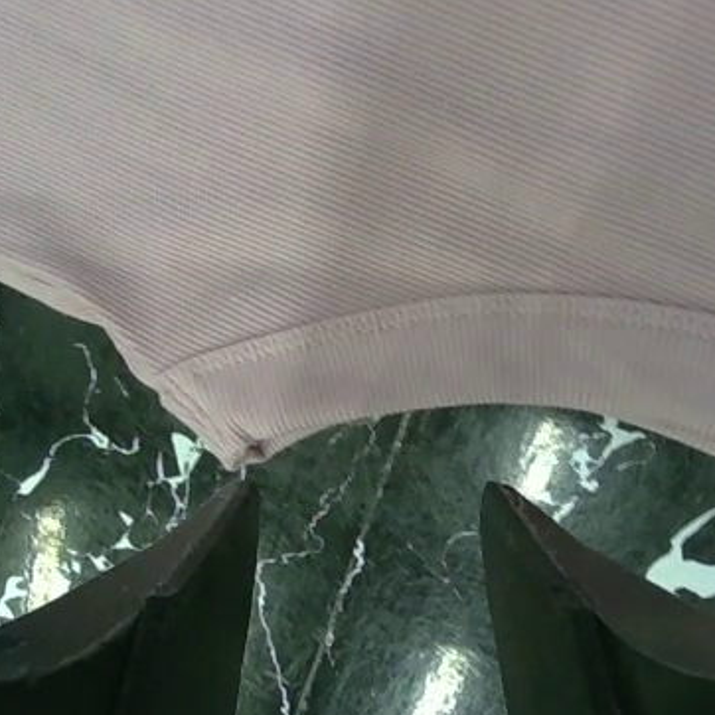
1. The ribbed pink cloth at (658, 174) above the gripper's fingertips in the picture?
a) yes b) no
a
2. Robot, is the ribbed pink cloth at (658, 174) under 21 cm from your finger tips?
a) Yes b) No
a
